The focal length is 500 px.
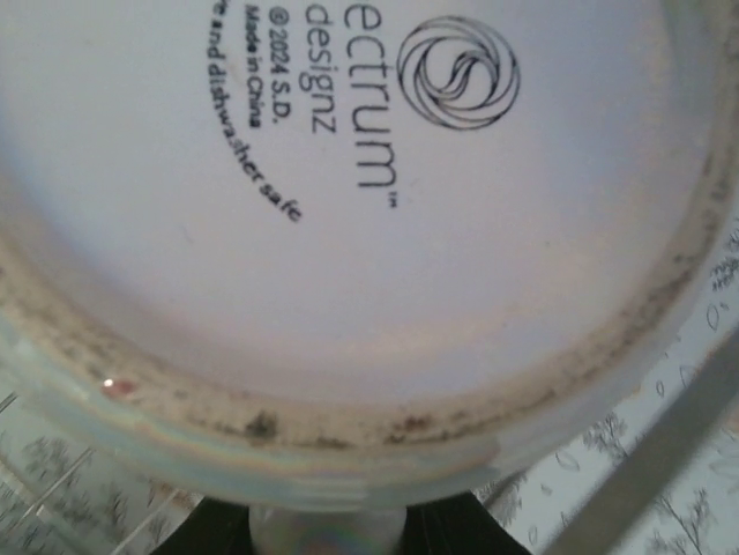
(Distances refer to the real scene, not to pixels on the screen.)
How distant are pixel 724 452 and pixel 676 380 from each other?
0.034m

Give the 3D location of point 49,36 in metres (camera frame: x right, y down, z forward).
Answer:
(-0.034, -0.026, 0.050)

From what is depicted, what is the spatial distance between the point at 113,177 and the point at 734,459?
25.1cm

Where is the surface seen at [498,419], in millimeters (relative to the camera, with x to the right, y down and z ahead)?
(12, 14, 49)

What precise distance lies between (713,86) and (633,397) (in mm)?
174

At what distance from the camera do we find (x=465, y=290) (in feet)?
0.171

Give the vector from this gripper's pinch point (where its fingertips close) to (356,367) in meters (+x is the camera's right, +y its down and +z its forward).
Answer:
(0.004, -0.026, -0.047)

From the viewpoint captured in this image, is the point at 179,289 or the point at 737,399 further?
the point at 737,399

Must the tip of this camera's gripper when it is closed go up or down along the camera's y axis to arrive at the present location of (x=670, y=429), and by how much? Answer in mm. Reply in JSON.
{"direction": "down", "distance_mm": 26}

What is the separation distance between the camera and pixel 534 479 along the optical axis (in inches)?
7.87

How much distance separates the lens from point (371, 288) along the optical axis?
0.164 feet

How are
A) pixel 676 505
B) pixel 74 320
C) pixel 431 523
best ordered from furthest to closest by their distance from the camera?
pixel 676 505
pixel 431 523
pixel 74 320

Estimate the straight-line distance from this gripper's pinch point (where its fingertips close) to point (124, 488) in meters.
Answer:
0.132

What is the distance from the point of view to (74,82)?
50 mm

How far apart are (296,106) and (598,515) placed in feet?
0.693

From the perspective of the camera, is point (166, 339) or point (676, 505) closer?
point (166, 339)

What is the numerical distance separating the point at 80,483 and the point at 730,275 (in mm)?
273

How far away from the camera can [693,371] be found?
0.691 feet

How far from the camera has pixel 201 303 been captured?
0.047 metres

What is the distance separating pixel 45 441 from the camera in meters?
0.179

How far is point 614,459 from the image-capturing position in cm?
20.4

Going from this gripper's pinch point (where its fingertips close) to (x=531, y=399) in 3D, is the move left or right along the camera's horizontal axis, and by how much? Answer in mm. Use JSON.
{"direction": "right", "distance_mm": 22}

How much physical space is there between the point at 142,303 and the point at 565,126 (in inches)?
1.95

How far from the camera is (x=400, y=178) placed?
5.3cm

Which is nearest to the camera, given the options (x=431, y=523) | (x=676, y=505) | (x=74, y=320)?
(x=74, y=320)

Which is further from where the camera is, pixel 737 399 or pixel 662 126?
pixel 737 399

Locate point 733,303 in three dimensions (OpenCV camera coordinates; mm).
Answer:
(149, 11, 215)
